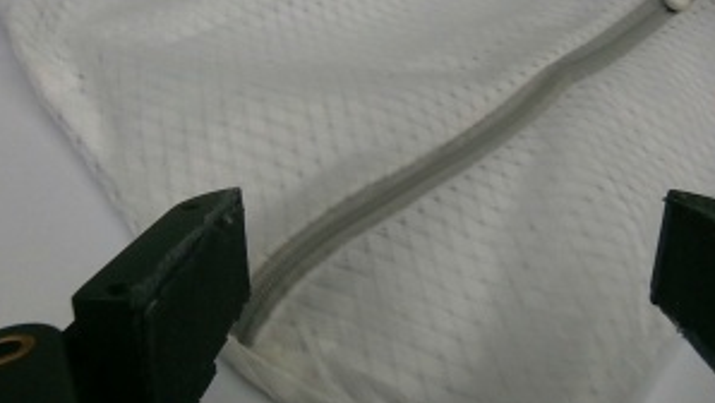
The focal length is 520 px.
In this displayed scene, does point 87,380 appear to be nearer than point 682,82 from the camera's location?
Yes

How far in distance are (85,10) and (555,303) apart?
211 mm

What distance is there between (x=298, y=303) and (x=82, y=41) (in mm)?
141

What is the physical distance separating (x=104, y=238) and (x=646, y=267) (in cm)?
16.4

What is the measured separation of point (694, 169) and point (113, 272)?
0.617ft

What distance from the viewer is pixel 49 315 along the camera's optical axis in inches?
5.81

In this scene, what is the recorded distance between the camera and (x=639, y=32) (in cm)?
21.8

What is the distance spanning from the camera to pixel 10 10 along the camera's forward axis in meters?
0.218

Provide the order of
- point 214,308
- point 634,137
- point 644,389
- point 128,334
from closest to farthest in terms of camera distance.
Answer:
point 128,334 < point 214,308 < point 644,389 < point 634,137

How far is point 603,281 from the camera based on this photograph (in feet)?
0.490

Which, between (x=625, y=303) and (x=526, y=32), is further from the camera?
(x=526, y=32)

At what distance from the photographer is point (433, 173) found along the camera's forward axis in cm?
16.8

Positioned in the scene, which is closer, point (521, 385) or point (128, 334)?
point (128, 334)

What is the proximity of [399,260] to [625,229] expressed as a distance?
2.86 inches

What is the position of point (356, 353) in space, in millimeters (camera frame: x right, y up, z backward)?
(0, -41, -141)

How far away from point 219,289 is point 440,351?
7.5 centimetres

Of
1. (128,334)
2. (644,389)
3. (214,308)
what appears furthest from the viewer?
(644,389)

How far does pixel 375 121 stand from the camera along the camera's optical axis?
186 mm

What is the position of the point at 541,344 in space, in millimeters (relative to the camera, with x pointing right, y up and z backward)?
(51, -40, -142)

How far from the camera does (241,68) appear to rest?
0.201 meters

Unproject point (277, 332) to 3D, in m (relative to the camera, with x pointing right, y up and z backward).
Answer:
(-0.021, -0.035, -0.145)

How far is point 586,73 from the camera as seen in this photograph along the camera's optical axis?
199mm

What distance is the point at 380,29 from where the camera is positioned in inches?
8.53
